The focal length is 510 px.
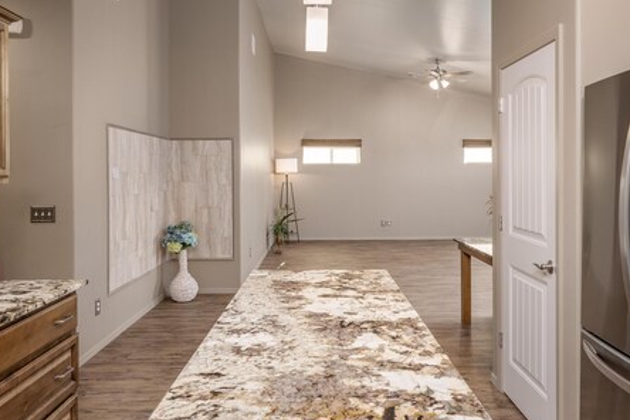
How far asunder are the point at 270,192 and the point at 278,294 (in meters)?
7.37

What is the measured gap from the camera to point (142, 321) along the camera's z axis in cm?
482

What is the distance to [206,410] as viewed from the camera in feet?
3.60

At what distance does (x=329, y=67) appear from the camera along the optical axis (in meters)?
10.2

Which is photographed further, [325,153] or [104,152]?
[325,153]

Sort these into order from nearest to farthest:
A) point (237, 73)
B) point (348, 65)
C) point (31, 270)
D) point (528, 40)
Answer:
point (528, 40) → point (31, 270) → point (237, 73) → point (348, 65)

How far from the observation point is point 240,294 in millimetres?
2060

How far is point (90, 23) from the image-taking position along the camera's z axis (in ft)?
12.4

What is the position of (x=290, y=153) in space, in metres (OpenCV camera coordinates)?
(-0.50, -1.15, 10.29)

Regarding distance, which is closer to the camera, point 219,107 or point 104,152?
point 104,152

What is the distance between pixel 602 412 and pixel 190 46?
5.20 m

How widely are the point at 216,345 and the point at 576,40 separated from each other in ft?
6.42

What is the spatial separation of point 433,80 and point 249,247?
4683 millimetres

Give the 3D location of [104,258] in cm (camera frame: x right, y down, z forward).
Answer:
(-168, 39, 409)

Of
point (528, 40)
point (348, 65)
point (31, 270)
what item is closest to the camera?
point (528, 40)

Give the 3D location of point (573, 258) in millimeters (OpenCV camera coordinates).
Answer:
(1167, 219, 2264)

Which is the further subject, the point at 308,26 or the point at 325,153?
the point at 325,153

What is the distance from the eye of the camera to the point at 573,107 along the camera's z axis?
2.23m

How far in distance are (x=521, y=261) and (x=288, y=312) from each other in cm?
163

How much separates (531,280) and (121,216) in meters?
3.33

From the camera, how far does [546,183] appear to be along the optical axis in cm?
252

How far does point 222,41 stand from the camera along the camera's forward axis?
569 centimetres

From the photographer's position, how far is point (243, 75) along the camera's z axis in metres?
5.99
